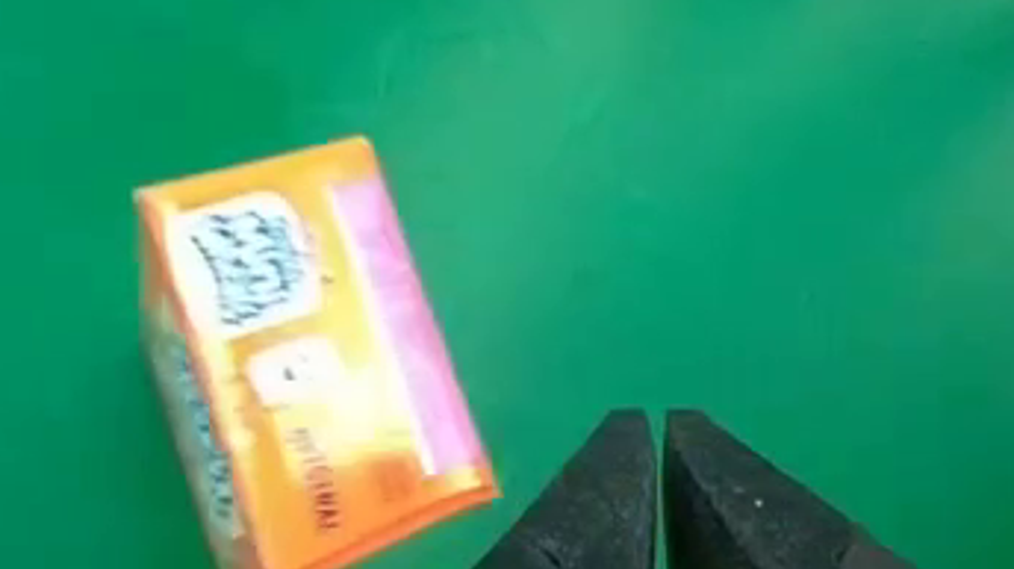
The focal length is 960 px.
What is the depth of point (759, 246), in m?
0.35
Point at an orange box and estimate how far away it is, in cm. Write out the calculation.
Pixel: (331, 449)
Opposite edges: (227, 173), (368, 552)
Size in the image = sqrt((368 - 227)**2 + (552 - 173)**2) = 404 px
Actual size ~ 6.7 cm
Distance = focal length * actual size / size in the image = 960 * 6.7 / 404 = 15.9 cm
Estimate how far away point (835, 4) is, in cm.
40.0
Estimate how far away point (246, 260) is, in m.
0.16
